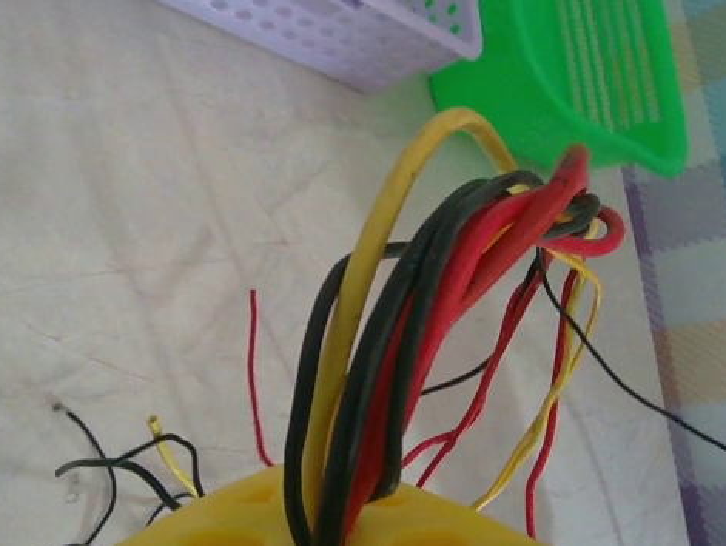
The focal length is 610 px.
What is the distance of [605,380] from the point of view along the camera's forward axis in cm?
55.7

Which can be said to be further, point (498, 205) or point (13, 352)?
point (13, 352)

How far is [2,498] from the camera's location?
0.688ft

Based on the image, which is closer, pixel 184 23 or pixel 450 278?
pixel 450 278

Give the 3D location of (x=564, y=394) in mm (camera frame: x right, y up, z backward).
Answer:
(163, -98, -502)

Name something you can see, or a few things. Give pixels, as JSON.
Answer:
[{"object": "wires", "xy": [450, 255]}]

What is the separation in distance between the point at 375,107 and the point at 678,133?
0.962ft

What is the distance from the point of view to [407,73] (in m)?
0.373

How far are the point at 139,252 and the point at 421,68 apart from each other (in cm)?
20.2

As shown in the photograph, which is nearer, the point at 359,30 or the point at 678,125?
the point at 359,30

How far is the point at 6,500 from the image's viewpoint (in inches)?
8.29

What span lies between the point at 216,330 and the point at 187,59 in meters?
0.142

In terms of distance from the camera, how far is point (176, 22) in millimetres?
308

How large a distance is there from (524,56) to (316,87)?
12.5cm

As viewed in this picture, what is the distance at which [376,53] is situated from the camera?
0.349 meters

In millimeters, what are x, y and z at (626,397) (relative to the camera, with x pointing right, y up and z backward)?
(245, -116, -580)

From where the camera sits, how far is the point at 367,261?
0.064 m

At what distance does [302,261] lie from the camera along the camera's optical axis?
1.098 feet
